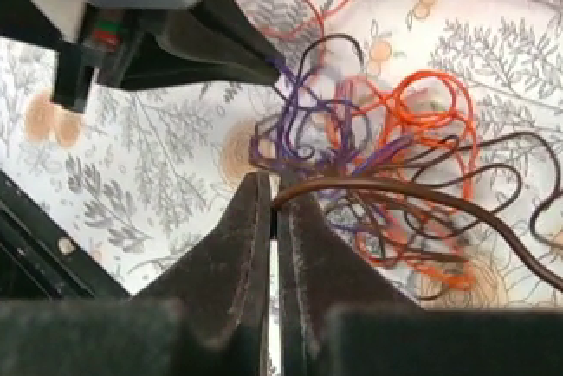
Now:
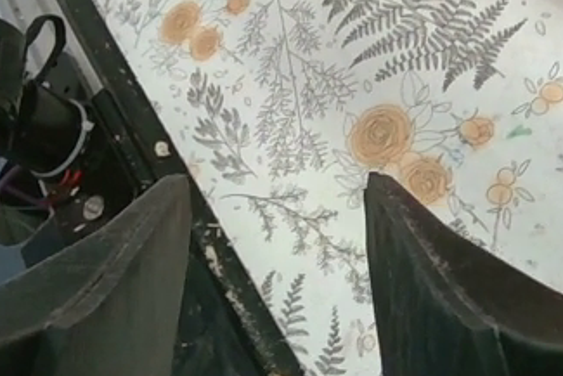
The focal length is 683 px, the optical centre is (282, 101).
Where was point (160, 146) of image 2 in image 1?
[63, 244]
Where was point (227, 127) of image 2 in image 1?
[112, 201]
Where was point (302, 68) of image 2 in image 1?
[159, 116]
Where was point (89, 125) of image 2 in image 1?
out of view
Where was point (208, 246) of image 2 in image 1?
hidden
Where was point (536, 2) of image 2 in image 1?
out of view
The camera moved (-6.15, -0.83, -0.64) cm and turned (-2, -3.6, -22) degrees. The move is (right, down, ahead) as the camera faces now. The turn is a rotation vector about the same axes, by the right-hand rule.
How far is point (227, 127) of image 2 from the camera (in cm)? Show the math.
In image 1: (112, 201)
Lens distortion: small
Corrected for the turn = (112, 201) rotated by (2, 3.6, 22) degrees = (136, 115)
Parallax in x = 136 - 227 = -91 px
Pixels from centre = 136 - 282 = -146 px
Depth = (focal length * move right - pixels from centre * move ahead) / parallax = (683 * (-6.15) - (-146) * (-0.64)) / (-91) = (-4200.45 - 93.44) / (-91) = -4293.89 / (-91) = 47.2 cm
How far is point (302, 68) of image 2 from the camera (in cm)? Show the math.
In image 1: (159, 116)
Lens distortion: small
Corrected for the turn = (159, 116) rotated by (2, 3.6, 22) degrees = (210, 54)
Parallax in x = 210 - 302 = -92 px
Pixels from centre = 210 - 282 = -72 px
Depth = (focal length * move right - pixels from centre * move ahead) / parallax = (683 * (-6.15) - (-72) * (-0.64)) / (-92) = (-4200.45 - 46.08) / (-92) = -4246.53 / (-92) = 46.2 cm
